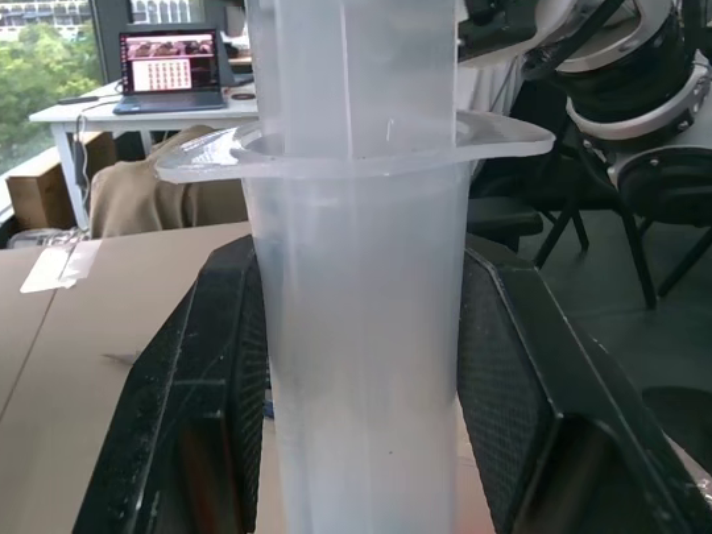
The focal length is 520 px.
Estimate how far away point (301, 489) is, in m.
0.096
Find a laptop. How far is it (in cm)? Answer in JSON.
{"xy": [170, 65], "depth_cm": 136.0}
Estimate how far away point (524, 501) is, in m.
0.063
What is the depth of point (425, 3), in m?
0.070
